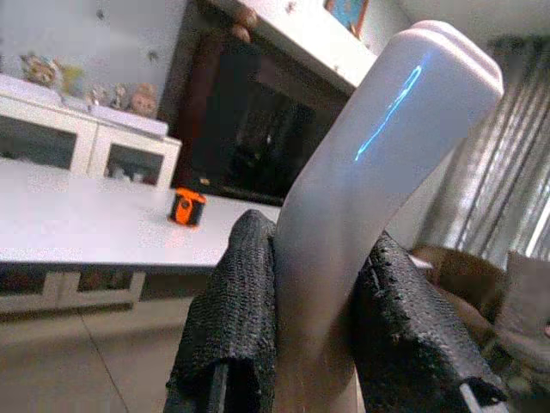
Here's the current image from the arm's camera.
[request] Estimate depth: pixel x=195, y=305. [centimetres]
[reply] 6.4
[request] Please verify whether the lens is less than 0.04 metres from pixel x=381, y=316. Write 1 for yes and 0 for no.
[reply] 0
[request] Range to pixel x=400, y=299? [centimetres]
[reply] 6.1
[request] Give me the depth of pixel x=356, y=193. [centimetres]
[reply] 6.8
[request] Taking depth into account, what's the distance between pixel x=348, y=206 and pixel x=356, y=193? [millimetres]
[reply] 3
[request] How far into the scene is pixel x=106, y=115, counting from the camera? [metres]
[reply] 1.214
